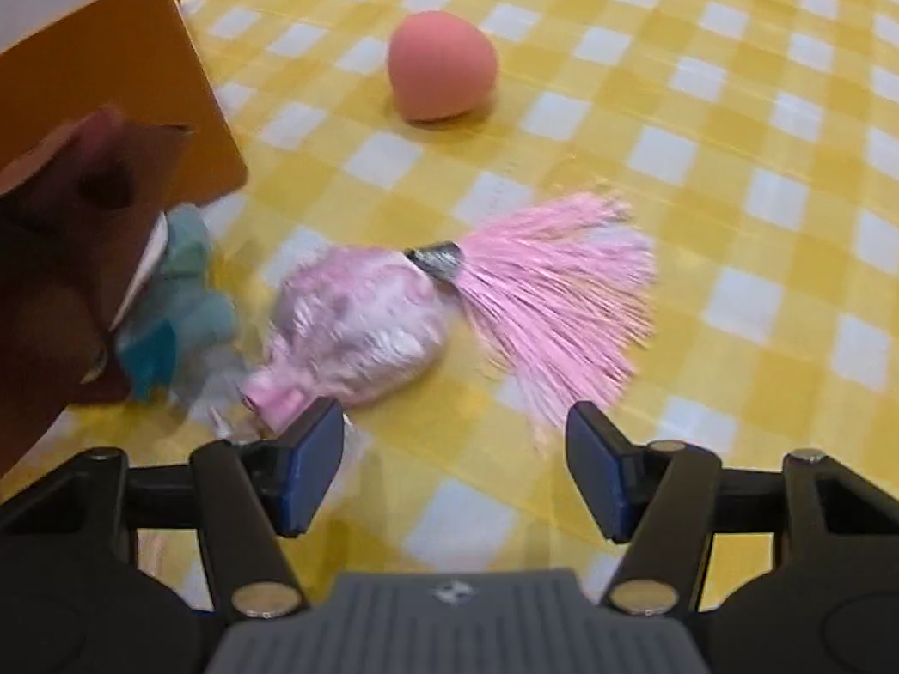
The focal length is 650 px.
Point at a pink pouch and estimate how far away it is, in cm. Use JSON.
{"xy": [364, 324], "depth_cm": 21.0}
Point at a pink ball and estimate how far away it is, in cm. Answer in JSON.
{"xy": [442, 68], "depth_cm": 28.0}
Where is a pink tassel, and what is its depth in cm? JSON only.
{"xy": [553, 285], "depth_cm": 24.6}
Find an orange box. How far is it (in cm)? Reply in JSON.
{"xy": [64, 27], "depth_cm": 19.1}
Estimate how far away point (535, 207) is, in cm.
26.8
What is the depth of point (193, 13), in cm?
39.2
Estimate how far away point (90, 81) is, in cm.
21.2
